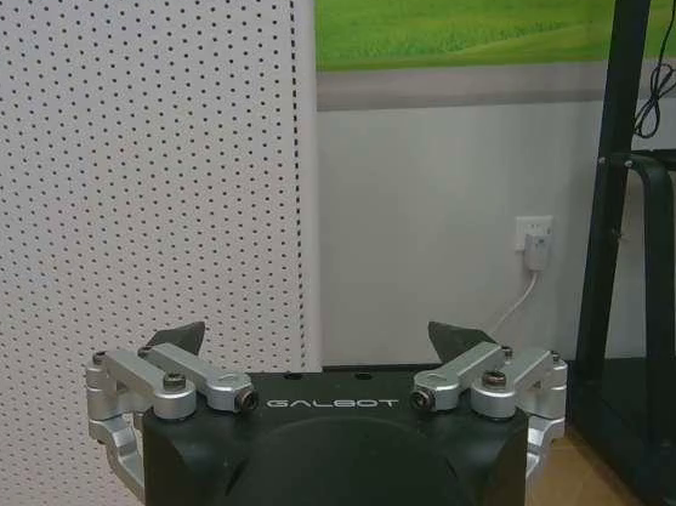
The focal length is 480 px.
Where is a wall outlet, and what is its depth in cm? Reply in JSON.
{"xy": [538, 226], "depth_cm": 110.0}
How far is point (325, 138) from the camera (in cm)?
107.2
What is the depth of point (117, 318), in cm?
61.7
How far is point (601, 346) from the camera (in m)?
1.025
